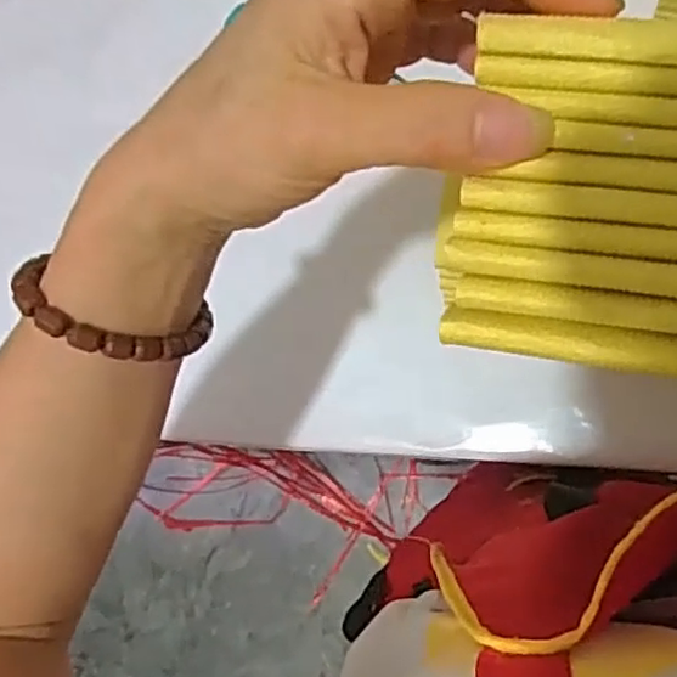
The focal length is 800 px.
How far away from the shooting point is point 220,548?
1.44 meters

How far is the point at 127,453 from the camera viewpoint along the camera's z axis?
0.28 m

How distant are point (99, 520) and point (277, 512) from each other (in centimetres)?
116.1

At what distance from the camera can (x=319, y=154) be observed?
0.20m

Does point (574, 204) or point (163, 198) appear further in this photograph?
point (163, 198)

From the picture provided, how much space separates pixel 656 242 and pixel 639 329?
0.02 m

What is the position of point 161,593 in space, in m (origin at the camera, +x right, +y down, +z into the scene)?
(-0.305, 0.453, 1.438)

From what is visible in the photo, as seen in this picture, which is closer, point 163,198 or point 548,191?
point 548,191

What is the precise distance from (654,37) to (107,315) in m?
0.17

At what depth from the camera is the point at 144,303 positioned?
0.25m

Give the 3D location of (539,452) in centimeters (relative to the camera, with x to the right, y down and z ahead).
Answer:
(13.0, 7.4, 49.5)

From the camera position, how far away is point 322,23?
199mm

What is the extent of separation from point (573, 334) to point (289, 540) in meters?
1.26

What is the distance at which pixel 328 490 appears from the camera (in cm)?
137.7

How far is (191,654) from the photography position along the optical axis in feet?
4.66

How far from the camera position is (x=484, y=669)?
0.20 m

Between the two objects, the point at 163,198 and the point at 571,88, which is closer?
the point at 571,88

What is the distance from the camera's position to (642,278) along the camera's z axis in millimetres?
194

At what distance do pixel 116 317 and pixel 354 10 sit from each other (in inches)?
4.40

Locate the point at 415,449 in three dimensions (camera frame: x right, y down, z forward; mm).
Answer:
(51, 71, 503)

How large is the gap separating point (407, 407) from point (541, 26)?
1.112ft
